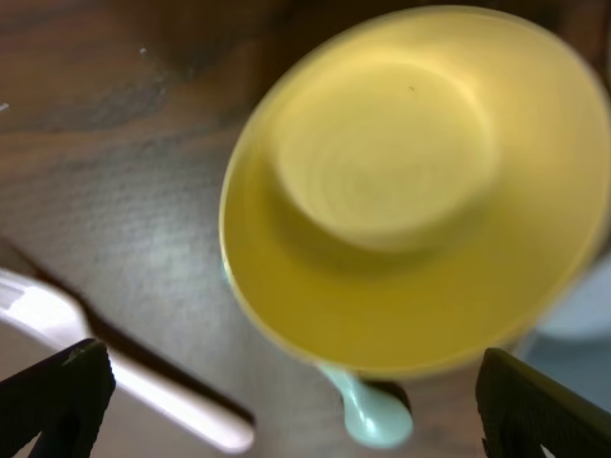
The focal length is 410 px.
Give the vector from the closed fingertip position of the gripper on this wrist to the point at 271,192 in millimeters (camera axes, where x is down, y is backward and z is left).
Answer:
(-48, -63, 9)

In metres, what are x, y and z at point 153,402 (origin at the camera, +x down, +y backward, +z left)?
(0.086, -0.200, 0.075)

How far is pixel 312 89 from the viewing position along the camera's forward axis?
14.6 cm

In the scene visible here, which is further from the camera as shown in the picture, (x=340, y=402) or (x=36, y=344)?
(x=340, y=402)

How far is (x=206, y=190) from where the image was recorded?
159 millimetres

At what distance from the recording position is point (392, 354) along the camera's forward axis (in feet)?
0.51

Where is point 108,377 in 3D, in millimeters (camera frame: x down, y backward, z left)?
(35, -95, 46)

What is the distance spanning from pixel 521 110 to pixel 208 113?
10.9cm

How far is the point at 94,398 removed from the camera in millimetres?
88

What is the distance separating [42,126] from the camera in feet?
0.46

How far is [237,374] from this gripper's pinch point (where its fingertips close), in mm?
120

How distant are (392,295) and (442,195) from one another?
0.150 ft

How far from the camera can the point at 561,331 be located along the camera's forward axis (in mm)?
216

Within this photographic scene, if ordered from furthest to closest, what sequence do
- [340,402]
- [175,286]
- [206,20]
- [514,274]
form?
[340,402]
[175,286]
[514,274]
[206,20]

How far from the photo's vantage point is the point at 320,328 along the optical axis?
15.2 centimetres

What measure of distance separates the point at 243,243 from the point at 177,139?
4.6 cm

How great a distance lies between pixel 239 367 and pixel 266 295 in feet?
0.25

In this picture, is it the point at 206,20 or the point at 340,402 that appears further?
the point at 340,402

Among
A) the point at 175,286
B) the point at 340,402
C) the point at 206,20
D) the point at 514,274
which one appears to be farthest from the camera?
the point at 340,402

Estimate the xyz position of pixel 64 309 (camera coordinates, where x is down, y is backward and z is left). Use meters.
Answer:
(0.035, -0.171, 0.103)

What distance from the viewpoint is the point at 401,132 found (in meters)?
0.16

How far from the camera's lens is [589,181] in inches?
5.18

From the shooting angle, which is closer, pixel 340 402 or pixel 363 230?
pixel 363 230

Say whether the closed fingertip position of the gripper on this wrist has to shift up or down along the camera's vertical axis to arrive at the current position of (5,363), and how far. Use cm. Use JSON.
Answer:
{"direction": "down", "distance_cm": 2.8}

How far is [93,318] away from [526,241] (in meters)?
0.18

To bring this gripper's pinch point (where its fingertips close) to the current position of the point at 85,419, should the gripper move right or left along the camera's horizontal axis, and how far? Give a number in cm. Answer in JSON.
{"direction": "left", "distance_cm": 4.2}

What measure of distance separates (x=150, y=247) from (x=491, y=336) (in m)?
0.14
